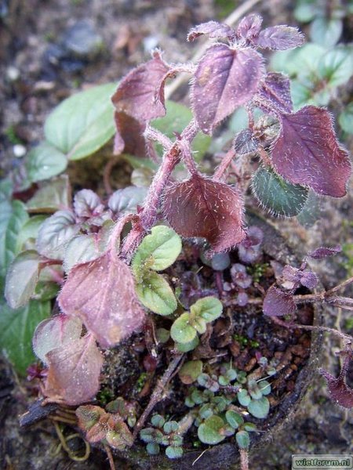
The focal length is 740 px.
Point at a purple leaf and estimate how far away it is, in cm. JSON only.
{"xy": [103, 299], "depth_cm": 20.6}
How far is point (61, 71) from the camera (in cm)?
35.4
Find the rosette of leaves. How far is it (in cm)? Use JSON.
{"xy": [195, 321], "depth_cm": 23.0}
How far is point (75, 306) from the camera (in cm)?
20.6
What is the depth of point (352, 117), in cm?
29.3
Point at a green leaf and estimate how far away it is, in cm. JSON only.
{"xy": [82, 122], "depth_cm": 29.5}
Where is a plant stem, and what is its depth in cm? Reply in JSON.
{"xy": [157, 393], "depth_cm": 23.7}
